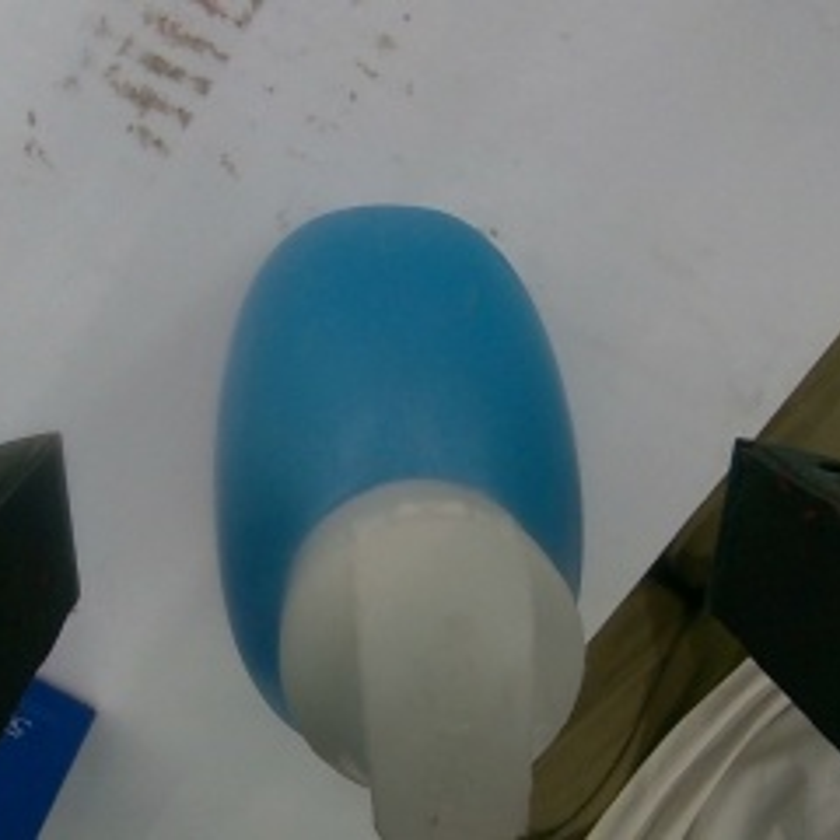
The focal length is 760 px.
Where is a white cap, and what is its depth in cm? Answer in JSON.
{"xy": [432, 635], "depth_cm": 7.2}
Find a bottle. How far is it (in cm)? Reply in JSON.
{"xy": [400, 516], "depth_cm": 8.1}
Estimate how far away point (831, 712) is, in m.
0.08
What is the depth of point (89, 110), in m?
0.24
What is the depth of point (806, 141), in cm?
24.7
